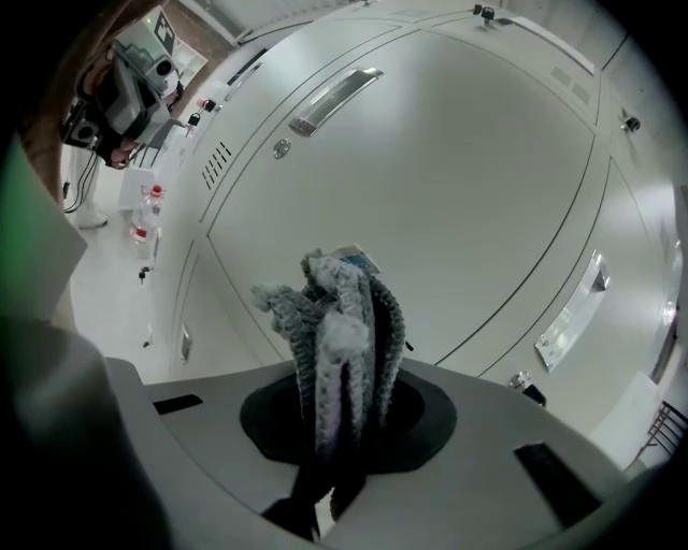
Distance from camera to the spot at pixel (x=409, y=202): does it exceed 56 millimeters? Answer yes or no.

Yes.

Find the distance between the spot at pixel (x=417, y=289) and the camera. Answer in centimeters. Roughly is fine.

It's roughly 10 centimeters from the lens.

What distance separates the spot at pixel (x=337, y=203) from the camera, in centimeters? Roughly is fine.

Estimated at 11 centimeters.

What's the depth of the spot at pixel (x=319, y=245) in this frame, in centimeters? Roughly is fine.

About 12 centimeters from the camera.

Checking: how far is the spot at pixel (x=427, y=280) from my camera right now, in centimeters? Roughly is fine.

10 centimeters.

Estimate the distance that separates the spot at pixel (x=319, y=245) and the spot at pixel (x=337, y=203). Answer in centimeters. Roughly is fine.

Looks like 3 centimeters.

